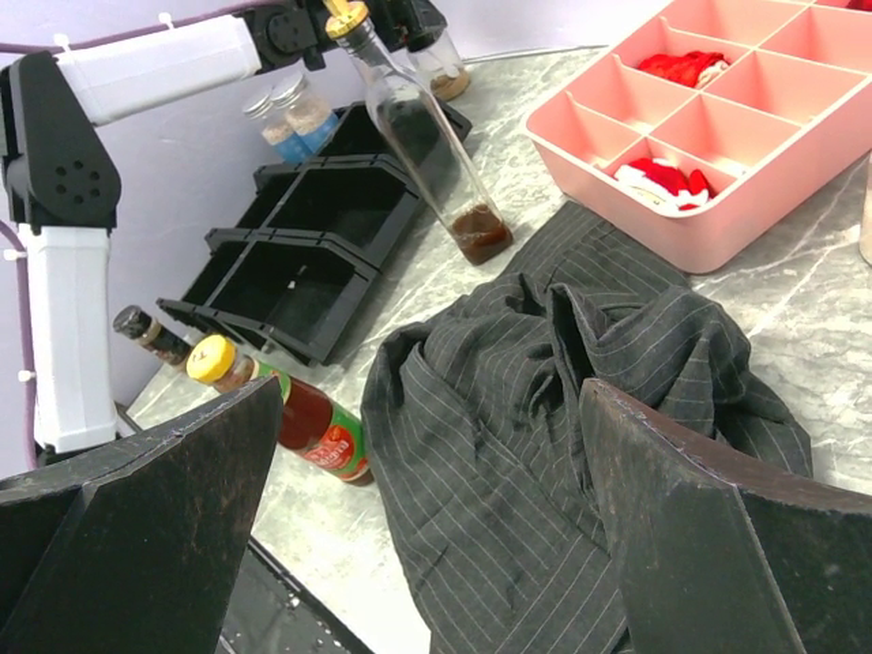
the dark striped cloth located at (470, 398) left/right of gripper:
Right
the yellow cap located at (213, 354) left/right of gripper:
Left
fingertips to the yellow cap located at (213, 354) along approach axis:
131 mm
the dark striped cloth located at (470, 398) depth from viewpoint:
429 mm
